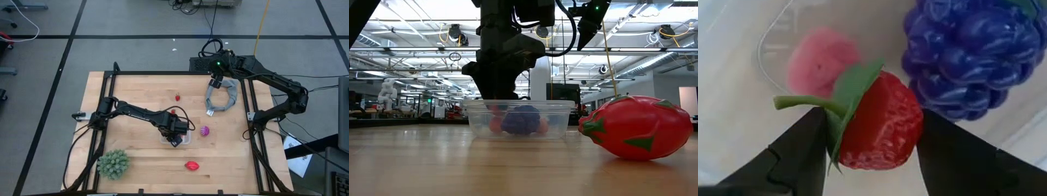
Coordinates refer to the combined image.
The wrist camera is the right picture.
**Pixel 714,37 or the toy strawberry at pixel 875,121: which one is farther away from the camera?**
Pixel 714,37

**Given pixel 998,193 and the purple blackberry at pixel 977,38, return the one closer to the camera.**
Pixel 998,193

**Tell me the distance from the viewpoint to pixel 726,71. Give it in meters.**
0.140 meters

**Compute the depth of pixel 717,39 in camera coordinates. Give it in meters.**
0.134 meters

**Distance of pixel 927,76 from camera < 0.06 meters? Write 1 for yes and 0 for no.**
0

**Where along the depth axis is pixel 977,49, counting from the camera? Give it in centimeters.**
9.9 centimeters

